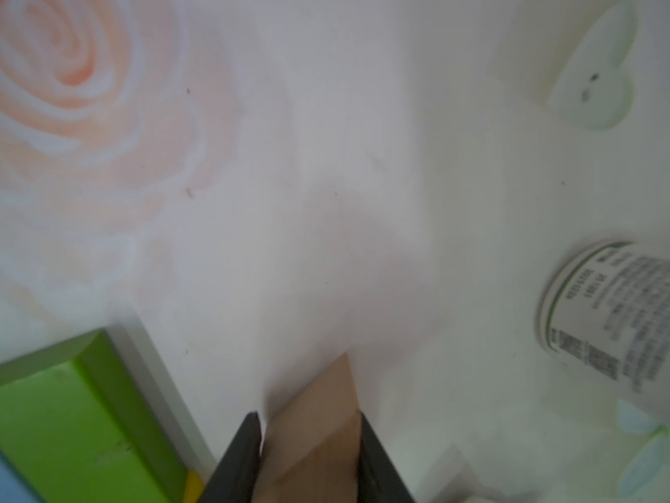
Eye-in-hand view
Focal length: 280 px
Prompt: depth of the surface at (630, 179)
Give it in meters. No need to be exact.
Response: 0.12 m

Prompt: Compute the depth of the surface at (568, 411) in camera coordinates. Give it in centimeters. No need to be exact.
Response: 16 cm

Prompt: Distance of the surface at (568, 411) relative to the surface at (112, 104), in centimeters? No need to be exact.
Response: 23 cm

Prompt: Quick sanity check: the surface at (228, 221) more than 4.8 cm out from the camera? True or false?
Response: true

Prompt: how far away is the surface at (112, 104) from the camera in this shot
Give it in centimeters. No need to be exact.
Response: 7 cm

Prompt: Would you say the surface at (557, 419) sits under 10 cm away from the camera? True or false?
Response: false

